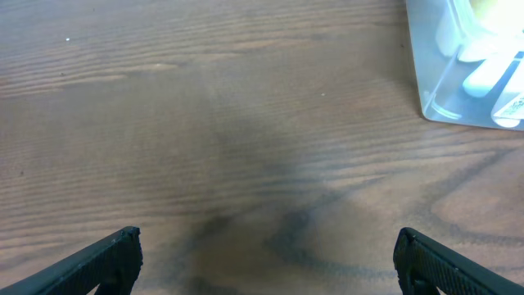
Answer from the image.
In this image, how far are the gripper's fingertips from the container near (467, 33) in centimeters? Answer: Approx. 18.2 cm
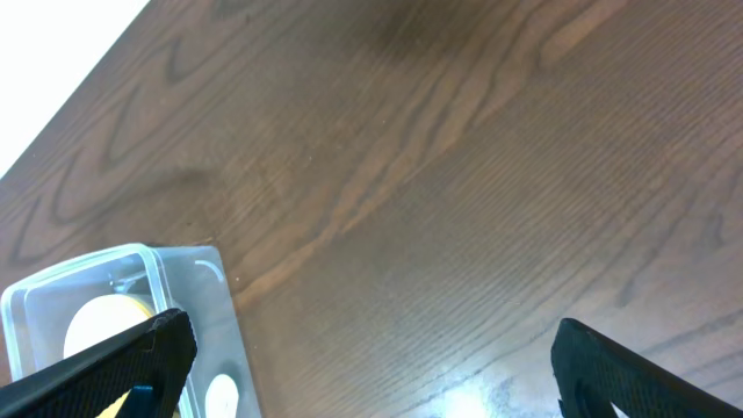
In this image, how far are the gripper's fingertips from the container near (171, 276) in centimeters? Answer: Approx. 26.7 cm
